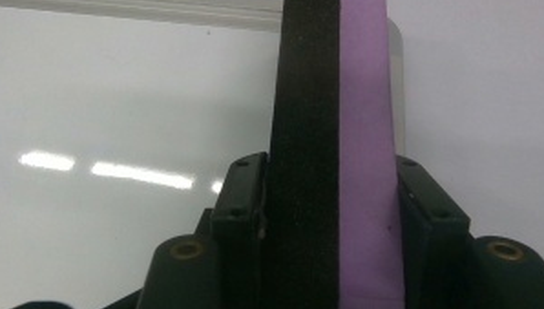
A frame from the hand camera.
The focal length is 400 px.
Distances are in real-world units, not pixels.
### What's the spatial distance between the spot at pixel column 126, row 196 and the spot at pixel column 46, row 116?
4.7cm

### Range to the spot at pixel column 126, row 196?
13.7cm

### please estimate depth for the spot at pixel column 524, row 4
19.0cm

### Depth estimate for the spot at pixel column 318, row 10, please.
11.6cm

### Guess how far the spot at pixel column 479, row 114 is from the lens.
16.3cm

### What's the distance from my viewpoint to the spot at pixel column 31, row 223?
13.2cm

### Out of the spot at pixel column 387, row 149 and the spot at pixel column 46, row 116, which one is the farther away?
the spot at pixel column 46, row 116

